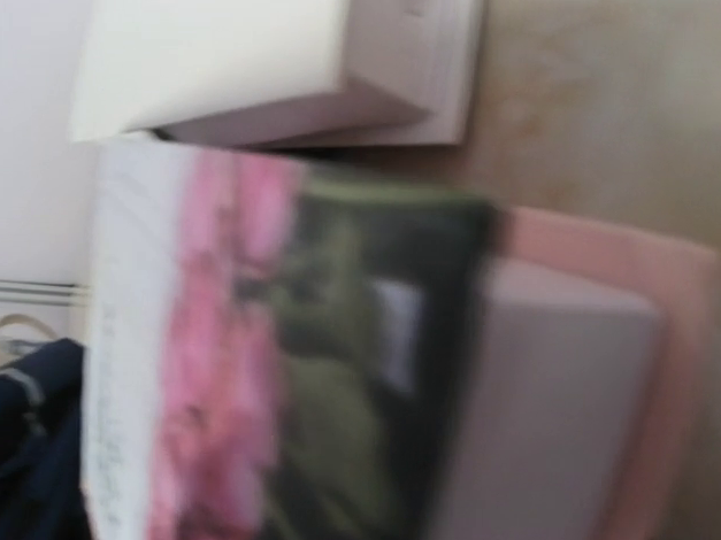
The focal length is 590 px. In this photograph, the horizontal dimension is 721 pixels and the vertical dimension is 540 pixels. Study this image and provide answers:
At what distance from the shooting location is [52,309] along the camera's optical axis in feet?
3.278

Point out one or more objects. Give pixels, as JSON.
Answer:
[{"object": "pink cover", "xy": [214, 340]}]

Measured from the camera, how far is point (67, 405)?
41.5 cm

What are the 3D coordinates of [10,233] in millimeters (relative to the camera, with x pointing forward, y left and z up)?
(804, 527, 55)

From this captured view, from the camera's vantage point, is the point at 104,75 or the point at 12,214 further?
the point at 12,214

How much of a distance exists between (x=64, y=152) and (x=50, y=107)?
8.6 centimetres

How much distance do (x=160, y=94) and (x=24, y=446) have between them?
1.006 ft

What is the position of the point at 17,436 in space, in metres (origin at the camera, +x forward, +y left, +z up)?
(0.371, 0.243, -0.118)

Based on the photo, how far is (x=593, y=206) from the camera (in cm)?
12.5

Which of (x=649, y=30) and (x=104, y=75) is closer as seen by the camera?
(x=649, y=30)

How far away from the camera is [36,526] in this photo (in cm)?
34.8

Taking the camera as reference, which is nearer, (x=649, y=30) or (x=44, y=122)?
(x=649, y=30)

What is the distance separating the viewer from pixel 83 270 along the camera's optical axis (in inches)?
37.92

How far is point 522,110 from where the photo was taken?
145 millimetres

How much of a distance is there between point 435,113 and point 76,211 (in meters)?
0.743

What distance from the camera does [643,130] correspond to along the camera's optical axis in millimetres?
115

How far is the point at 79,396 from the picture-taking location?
0.426 meters
